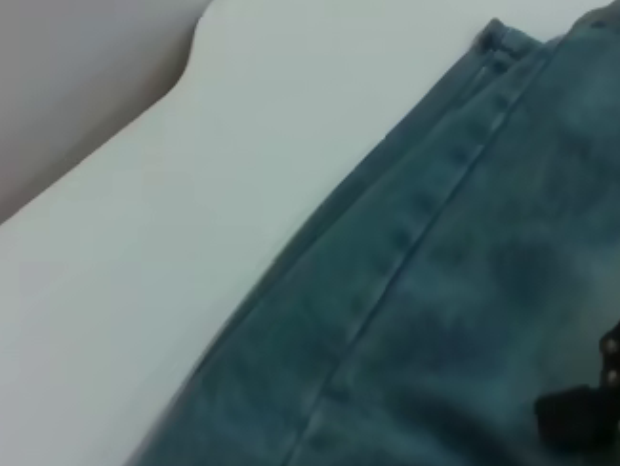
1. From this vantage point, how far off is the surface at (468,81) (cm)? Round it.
Approximately 51 centimetres
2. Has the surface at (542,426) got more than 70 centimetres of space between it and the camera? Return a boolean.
False
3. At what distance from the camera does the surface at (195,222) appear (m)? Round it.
Approximately 0.45 metres
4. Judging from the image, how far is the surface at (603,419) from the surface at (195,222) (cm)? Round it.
Approximately 17 centimetres
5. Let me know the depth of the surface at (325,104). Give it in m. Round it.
Approximately 0.49 metres
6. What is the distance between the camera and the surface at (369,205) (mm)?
Approximately 458 millimetres
